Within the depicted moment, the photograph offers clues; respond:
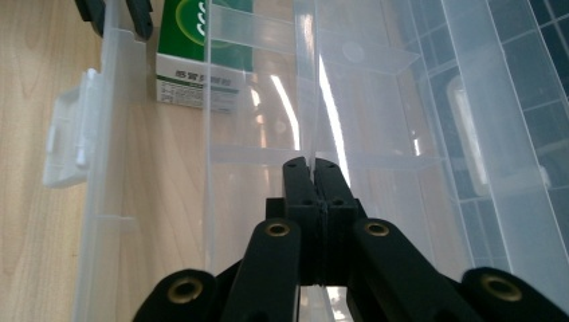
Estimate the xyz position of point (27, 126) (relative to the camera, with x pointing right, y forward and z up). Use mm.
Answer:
(-215, 242, 28)

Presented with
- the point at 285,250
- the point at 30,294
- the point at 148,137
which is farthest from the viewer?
the point at 148,137

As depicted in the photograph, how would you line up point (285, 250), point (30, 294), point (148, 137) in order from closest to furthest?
point (285, 250) → point (30, 294) → point (148, 137)

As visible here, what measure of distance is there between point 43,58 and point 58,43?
0.066ft

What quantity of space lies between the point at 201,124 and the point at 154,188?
0.080m

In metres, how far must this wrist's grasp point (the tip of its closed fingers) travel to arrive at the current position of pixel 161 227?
0.196

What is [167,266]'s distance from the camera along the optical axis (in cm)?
25.2

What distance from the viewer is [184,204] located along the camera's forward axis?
0.894 feet

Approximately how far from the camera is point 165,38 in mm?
229

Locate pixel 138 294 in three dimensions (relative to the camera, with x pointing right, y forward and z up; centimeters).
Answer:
(-11.9, 23.8, -11.0)

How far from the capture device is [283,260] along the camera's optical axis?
62 mm

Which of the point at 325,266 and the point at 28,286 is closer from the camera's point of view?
the point at 325,266

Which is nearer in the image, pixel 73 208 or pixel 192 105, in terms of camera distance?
pixel 73 208

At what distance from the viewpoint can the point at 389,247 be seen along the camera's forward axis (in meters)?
0.066

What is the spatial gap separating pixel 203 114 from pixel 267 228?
255 mm

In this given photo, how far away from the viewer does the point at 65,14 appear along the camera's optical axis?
28.1 centimetres

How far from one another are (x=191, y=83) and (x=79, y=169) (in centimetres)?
12.0

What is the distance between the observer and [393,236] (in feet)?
0.228

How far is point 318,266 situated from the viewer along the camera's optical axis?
0.082 metres

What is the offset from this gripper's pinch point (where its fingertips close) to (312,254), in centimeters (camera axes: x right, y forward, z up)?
(-0.1, -3.1, -2.0)

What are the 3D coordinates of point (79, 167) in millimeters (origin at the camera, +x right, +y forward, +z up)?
(-118, 168, -4)

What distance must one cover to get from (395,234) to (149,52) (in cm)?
31.4

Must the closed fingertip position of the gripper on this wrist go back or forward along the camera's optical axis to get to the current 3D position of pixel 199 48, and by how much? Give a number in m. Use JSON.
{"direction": "forward", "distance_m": 0.124}

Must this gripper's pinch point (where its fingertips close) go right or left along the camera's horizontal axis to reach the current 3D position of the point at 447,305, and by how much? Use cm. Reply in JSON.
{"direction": "right", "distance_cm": 1.9}

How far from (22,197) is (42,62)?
123 millimetres

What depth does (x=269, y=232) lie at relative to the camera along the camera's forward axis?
0.235ft
